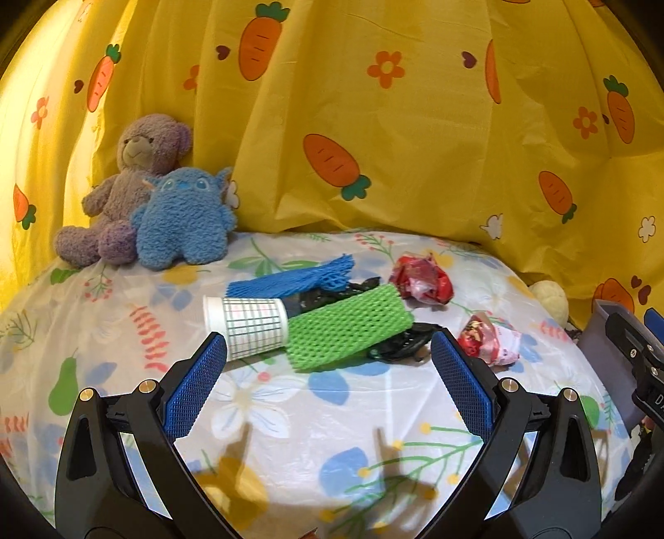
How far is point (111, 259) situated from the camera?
31.6 centimetres

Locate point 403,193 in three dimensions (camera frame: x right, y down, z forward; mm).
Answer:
(144, -137, 461)

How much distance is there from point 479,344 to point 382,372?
11.1 cm

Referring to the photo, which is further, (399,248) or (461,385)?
(399,248)

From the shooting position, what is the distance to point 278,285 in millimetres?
291

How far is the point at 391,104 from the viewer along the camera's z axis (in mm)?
390

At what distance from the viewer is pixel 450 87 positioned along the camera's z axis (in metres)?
0.307

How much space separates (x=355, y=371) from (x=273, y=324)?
0.093m

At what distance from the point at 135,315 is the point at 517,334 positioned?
0.474 m

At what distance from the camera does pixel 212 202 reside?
15.96 inches

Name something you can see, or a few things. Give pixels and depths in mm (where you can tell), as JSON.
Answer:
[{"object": "paper cup", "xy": [249, 328], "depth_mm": 214}, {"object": "green foam net", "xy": [349, 332]}]

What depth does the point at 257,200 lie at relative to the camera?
421 millimetres

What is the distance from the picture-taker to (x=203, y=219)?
0.379 metres

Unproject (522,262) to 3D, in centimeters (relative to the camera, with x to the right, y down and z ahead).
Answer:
(47.7, -0.4, 48.9)

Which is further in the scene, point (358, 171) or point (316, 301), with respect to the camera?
point (358, 171)

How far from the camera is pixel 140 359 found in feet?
0.657

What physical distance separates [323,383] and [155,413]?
0.600 ft

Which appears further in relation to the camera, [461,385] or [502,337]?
[502,337]
